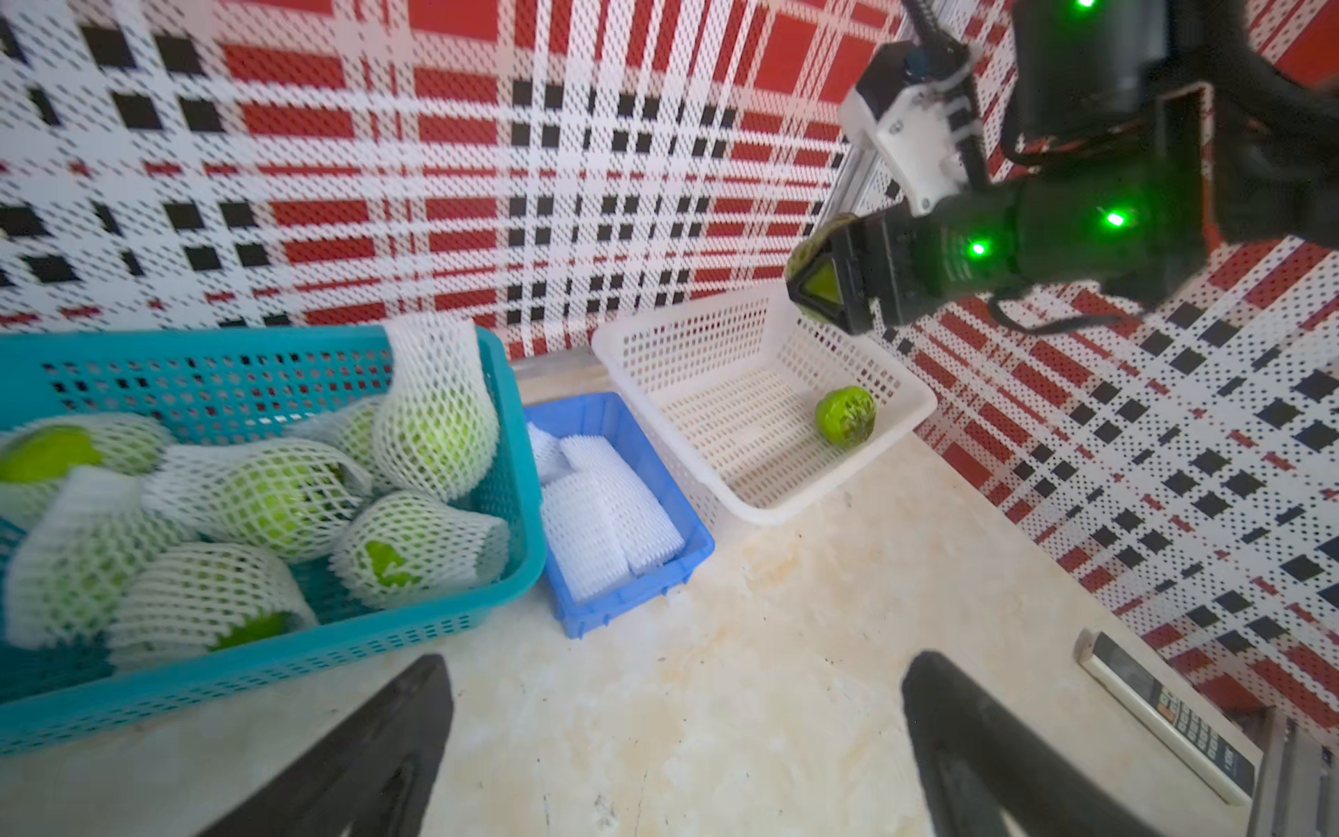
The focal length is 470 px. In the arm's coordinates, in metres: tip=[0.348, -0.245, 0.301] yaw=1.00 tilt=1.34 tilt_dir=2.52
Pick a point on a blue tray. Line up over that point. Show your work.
Blue tray: pixel (630, 590)
Where the gripper would land: below the image
Offset right in the image ~ 0.015 m
Offset up in the image ~ 0.150 m
Image right, in the arm's axes = (cos(yaw), sin(yaw)) = (cos(1.00), sin(1.00)) = (0.540, 0.841)
Image up, in the arm's axes = (-sin(yaw), cos(yaw)) = (-0.841, 0.540)
Move = offset right * image right + offset up * image up = 0.015 * (0.540, 0.841) + 0.150 * (-0.841, 0.540) = (-0.118, 0.094) m
Target = tip + move = (0.348, -0.245) + (-0.118, 0.094) = (0.230, -0.151) m
Distance to move = sqrt((-0.118)**2 + 0.094**2) = 0.151 m
Lined up before moving (within 0.02 m)? 0.151 >= 0.02, so no
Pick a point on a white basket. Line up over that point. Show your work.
White basket: pixel (754, 511)
Where the gripper would land: below the image
Offset right in the image ~ 0.103 m
Offset up in the image ~ 0.198 m
Image right, in the arm's axes = (cos(yaw), sin(yaw)) = (cos(1.00), sin(1.00)) = (0.540, 0.841)
Image up, in the arm's axes = (-sin(yaw), cos(yaw)) = (-0.841, 0.540)
Move = offset right * image right + offset up * image up = 0.103 * (0.540, 0.841) + 0.198 * (-0.841, 0.540) = (-0.111, 0.194) m
Target = tip + move = (0.348, -0.245) + (-0.111, 0.194) = (0.237, -0.051) m
Distance to move = sqrt((-0.111)**2 + 0.194**2) = 0.224 m
Lined up before moving (within 0.02 m)? 0.224 >= 0.02, so no
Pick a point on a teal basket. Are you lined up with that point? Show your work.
Teal basket: pixel (290, 653)
Where the gripper would land: below the image
Offset right in the image ~ -0.158 m
Offset up in the image ~ 0.067 m
Image right, in the arm's axes = (cos(yaw), sin(yaw)) = (cos(1.00), sin(1.00)) = (0.540, 0.841)
Image up, in the arm's axes = (-sin(yaw), cos(yaw)) = (-0.841, 0.540)
Move = offset right * image right + offset up * image up = -0.158 * (0.540, 0.841) + 0.067 * (-0.841, 0.540) = (-0.142, -0.097) m
Target = tip + move = (0.348, -0.245) + (-0.142, -0.097) = (0.206, -0.342) m
Distance to move = sqrt((-0.142)**2 + (-0.097)**2) = 0.172 m
Lined up (within 0.02 m)? 0.172 >= 0.02, so no
